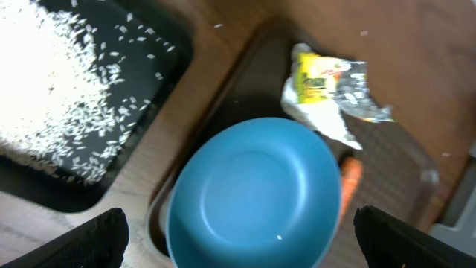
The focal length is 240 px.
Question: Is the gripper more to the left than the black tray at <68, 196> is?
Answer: No

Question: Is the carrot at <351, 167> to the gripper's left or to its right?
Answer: Right

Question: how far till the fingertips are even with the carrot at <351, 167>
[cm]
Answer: 20.1cm

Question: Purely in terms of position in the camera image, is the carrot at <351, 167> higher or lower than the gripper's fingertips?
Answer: Higher

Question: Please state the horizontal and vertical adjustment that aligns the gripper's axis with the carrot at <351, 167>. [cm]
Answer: 15.0cm right, 10.9cm down

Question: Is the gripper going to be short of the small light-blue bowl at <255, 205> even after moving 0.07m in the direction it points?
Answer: Yes

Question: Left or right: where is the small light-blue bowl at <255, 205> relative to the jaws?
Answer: Right

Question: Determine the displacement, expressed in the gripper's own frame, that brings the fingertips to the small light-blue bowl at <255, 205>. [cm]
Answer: 1.9cm right, 13.7cm down, 15.9cm forward

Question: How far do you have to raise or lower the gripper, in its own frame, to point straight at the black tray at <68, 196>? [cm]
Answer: 7.4cm down

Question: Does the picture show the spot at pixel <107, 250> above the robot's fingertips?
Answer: No

